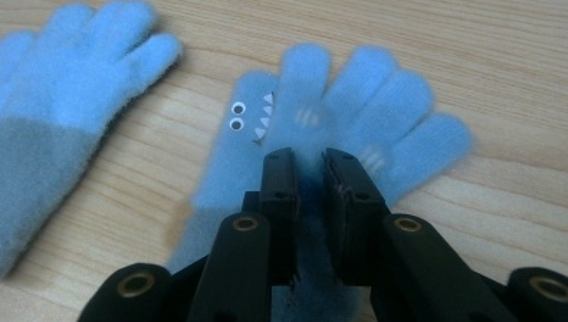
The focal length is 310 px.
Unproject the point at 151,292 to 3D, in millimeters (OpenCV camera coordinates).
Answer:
(-24, 24, 55)

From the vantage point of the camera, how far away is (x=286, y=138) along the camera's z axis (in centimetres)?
10.2

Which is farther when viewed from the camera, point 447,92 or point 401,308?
point 447,92

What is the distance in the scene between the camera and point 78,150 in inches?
4.50

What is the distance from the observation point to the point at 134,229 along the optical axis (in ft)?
0.37

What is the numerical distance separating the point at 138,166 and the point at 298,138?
0.219ft

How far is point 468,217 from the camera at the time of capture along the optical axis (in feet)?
0.36

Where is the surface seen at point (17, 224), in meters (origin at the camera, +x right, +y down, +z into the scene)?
(-0.090, 0.022, 0.103)

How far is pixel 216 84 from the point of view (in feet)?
0.45

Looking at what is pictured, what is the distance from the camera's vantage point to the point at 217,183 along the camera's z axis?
9.8cm

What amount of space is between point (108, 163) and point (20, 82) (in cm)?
5.0

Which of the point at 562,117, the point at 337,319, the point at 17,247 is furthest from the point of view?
the point at 562,117

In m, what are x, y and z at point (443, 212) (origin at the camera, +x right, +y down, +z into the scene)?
(0.057, 0.018, 0.112)

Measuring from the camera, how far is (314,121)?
0.10 metres

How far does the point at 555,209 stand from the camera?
0.11m

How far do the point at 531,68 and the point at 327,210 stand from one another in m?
0.11

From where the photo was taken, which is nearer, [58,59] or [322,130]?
[322,130]

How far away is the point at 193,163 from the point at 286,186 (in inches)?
2.25

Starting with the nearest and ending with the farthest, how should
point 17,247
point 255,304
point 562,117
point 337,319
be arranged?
point 255,304
point 337,319
point 17,247
point 562,117

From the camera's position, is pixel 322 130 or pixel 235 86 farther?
pixel 235 86

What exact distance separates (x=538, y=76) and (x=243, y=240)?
14.1 centimetres

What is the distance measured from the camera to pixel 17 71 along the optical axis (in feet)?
0.43

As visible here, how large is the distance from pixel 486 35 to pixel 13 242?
0.663ft
